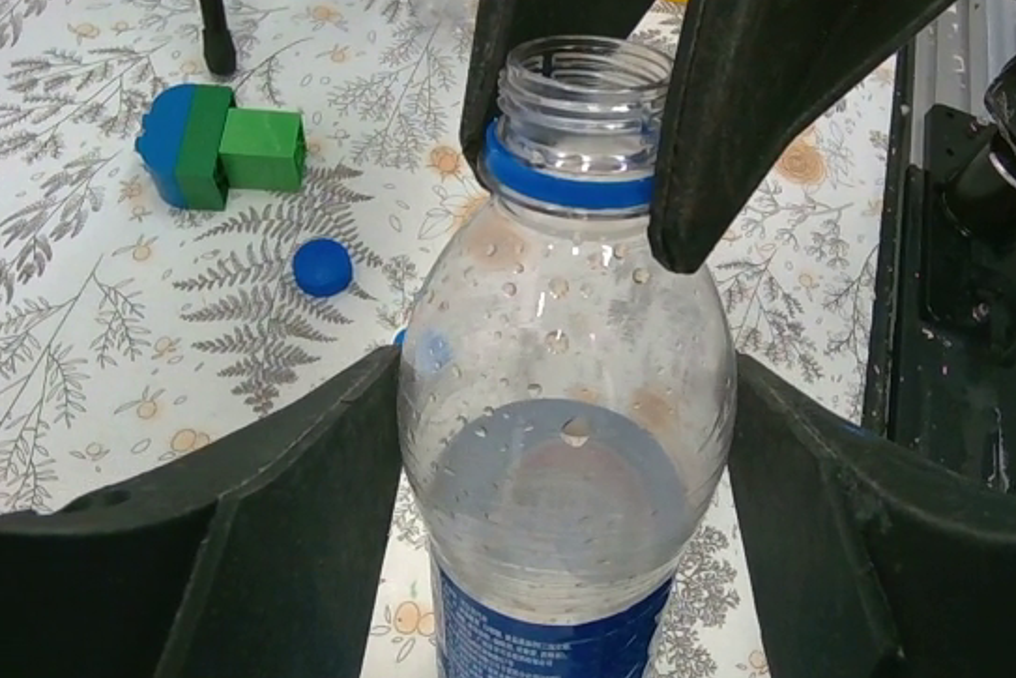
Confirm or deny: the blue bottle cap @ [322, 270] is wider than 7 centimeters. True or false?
false
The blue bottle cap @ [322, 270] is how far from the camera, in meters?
around 0.385 meters
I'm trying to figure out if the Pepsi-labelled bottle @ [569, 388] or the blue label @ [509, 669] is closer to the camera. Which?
the Pepsi-labelled bottle
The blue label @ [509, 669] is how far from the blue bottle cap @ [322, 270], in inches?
around 11.2 inches
